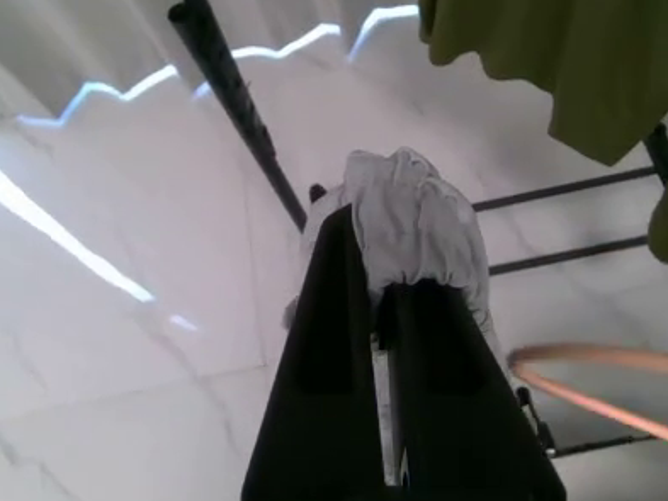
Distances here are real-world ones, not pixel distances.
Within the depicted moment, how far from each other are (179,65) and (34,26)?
34.2 centimetres

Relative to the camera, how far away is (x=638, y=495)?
75.2 cm

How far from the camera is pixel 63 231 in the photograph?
1352 mm

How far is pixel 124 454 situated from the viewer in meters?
1.123

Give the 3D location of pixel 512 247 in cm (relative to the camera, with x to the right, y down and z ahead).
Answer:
(37.2, -0.7, 115.9)

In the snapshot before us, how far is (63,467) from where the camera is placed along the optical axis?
113.0 centimetres

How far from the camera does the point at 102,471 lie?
1115 mm

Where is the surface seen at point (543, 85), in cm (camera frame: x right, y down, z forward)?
(28.4, -22.4, 74.6)

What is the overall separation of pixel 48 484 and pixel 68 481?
4.5 centimetres

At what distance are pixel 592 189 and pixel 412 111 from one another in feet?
1.448

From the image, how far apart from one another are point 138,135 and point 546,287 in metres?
1.055

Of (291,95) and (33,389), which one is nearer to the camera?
(33,389)

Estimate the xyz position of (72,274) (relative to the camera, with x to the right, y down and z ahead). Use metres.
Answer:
(-0.627, 0.057, 1.303)

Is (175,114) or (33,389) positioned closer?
(33,389)

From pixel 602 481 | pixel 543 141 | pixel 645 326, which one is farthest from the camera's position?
pixel 543 141

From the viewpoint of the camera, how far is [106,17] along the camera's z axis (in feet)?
4.158

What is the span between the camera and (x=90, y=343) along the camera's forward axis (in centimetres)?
122.9

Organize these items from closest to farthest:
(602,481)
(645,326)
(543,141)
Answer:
(602,481) → (645,326) → (543,141)

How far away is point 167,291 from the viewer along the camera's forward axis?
124.9 cm

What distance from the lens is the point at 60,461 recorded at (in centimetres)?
113.6

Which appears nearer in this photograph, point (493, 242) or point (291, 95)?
point (493, 242)

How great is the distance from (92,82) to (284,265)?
78.5cm

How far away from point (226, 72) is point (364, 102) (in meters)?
0.809
